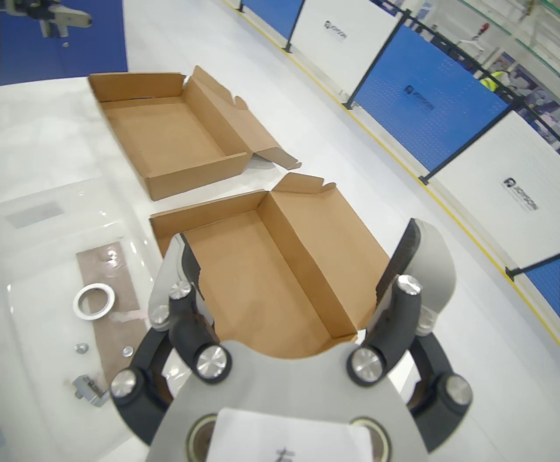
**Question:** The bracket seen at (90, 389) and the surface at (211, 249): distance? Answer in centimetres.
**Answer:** 23.9cm

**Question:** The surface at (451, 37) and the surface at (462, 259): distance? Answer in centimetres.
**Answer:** 244.8cm

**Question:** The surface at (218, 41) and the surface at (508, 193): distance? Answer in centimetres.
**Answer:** 390.3cm

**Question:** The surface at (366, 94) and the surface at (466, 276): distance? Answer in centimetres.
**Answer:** 255.2cm

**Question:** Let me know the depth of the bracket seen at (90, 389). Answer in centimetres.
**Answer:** 21.4cm

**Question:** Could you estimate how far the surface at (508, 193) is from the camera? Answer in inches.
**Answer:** 85.7in

